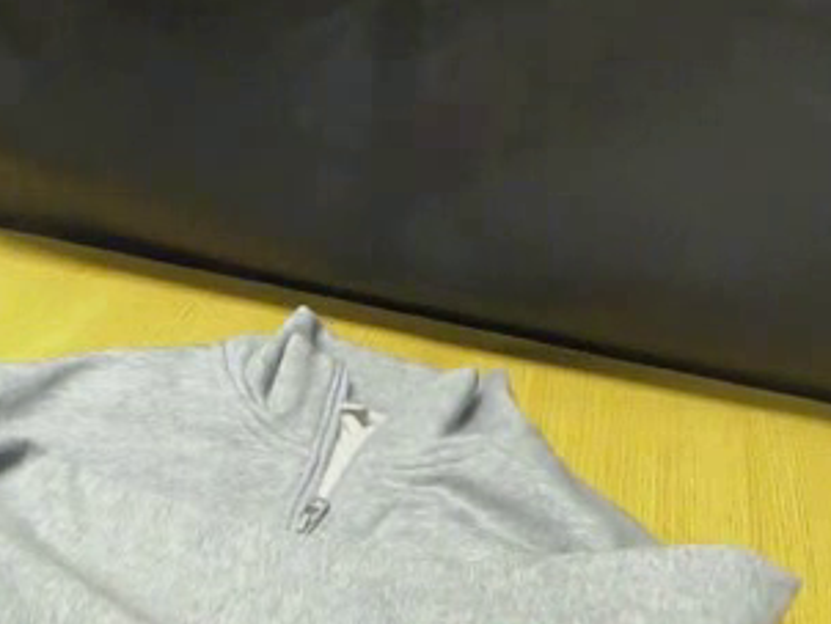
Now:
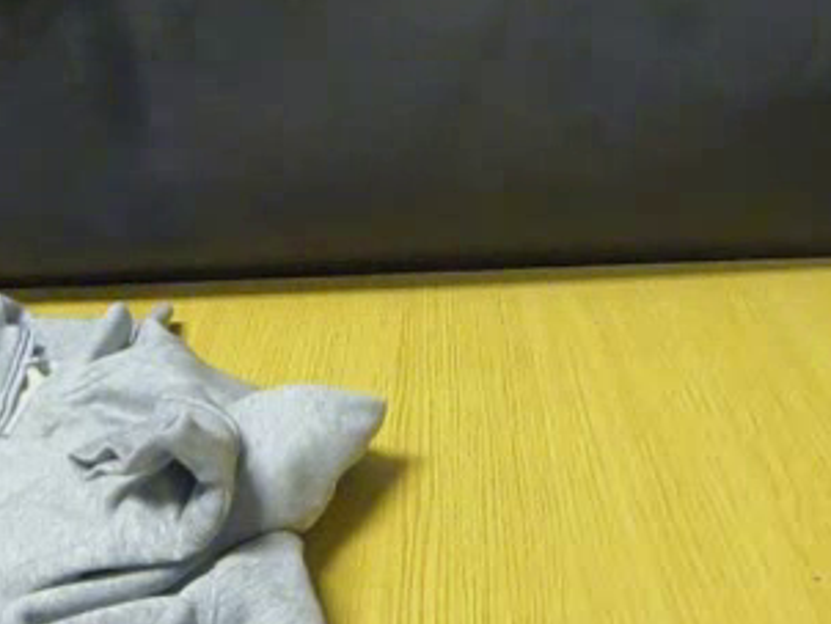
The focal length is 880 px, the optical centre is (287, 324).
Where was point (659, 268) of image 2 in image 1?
out of view
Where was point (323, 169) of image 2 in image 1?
[717, 260]
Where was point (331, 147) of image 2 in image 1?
[735, 239]
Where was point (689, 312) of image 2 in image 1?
out of view
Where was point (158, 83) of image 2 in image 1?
[575, 119]
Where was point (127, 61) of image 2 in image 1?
[548, 85]
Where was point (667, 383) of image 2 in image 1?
out of view
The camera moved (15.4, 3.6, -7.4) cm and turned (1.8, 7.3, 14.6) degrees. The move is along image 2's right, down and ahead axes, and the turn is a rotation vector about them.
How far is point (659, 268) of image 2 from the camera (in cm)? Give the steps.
Match in image 1: out of view, so can't triangulate
Depth by eye ≈ 59.4 cm
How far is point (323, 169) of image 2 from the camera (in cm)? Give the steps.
Match in image 1: (717, 260)
Lens distortion: too large to triangulate
Depth by eye ≈ 59.1 cm
